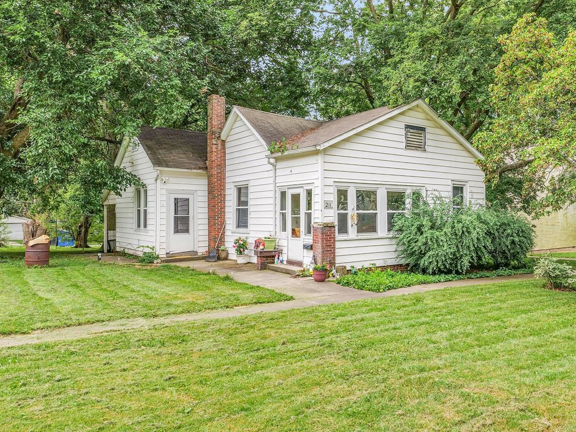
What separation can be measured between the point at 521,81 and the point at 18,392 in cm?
1332

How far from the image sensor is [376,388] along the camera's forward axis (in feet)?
13.3

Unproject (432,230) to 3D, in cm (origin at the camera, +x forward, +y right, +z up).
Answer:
(1123, 396, -39)

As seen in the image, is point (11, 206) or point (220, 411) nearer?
point (220, 411)

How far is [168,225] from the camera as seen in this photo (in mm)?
15322

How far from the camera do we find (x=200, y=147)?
17.6 m

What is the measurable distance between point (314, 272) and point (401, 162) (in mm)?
4451

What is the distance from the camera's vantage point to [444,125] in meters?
12.9

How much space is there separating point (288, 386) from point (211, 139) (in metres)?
12.4

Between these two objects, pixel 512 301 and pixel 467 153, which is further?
pixel 467 153

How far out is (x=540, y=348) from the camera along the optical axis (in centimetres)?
502

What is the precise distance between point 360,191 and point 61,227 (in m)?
20.8

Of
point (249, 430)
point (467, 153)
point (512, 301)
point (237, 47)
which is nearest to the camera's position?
point (249, 430)

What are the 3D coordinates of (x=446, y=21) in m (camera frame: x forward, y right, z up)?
(15.75, 6.12, 7.52)

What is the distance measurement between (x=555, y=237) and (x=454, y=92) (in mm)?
11371

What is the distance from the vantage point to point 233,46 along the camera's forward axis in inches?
761

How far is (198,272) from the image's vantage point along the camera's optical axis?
12.1 metres

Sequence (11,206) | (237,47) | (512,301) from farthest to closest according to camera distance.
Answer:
(11,206) > (237,47) > (512,301)

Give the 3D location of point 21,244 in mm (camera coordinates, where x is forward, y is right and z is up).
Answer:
(30479, -17292, -1853)

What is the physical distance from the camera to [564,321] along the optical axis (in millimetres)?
6184

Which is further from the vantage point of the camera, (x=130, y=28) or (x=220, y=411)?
(x=130, y=28)

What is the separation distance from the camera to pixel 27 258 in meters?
13.7

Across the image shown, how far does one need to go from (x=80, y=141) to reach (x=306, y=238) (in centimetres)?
791
